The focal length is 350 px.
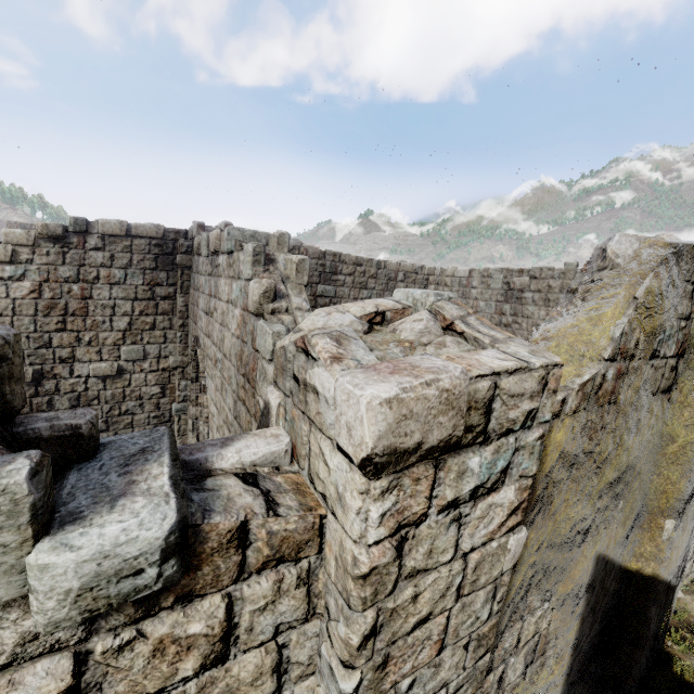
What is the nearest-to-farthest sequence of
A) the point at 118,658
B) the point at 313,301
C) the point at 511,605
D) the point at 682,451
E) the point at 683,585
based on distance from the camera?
the point at 118,658, the point at 511,605, the point at 682,451, the point at 683,585, the point at 313,301

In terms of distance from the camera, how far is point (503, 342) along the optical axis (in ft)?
6.99

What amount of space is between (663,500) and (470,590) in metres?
3.90

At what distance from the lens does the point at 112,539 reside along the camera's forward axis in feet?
4.10

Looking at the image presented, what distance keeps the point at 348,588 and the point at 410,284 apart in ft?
44.1

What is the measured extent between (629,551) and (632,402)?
8.21 ft

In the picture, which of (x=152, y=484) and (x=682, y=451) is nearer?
(x=152, y=484)

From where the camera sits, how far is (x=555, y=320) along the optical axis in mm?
3508

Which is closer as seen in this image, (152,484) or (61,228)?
(152,484)

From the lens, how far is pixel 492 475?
1905 millimetres

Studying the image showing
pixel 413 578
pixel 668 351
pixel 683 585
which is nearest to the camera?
pixel 413 578

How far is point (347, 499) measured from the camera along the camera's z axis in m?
1.61

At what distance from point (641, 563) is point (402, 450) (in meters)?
5.27

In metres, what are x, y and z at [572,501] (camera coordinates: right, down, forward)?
(2.03, 1.39, 3.13)

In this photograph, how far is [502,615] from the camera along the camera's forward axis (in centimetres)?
296

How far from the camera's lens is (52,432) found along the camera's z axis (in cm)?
156

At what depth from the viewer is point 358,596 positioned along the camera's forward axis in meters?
1.61

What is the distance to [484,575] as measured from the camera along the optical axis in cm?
215

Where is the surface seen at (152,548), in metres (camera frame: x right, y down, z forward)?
(-0.75, 0.77, 1.33)

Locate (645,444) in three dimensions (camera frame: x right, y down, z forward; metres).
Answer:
(3.40, 1.11, 3.95)

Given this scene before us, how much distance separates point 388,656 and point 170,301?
10.0m

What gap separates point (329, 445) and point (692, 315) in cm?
461

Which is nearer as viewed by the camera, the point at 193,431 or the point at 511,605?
the point at 511,605
